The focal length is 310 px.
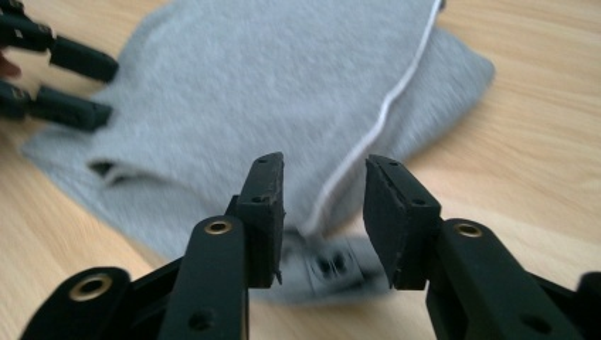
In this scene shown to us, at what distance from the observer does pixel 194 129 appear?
0.582 feet

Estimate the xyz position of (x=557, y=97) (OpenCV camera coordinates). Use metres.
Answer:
(0.161, -0.045, 0.191)

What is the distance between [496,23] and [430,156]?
0.142 m

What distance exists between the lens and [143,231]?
0.168m

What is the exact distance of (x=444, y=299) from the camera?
66 millimetres

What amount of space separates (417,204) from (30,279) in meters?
0.200

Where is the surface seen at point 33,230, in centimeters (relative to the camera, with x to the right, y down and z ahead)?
(-15.6, 3.6, 17.9)

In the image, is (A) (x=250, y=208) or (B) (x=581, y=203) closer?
(A) (x=250, y=208)

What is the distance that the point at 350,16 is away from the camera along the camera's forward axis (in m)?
0.214

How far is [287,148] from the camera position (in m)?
0.165

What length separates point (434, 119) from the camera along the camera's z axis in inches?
6.78

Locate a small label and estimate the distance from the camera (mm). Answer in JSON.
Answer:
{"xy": [333, 267], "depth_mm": 116}

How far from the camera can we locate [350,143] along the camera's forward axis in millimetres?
162

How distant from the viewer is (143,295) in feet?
0.201

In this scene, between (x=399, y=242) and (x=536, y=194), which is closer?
(x=399, y=242)

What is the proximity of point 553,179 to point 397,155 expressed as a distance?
8.2 centimetres

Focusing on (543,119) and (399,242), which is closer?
(399,242)

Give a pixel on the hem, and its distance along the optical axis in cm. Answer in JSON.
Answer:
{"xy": [397, 91], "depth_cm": 17.4}

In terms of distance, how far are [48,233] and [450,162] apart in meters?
0.234
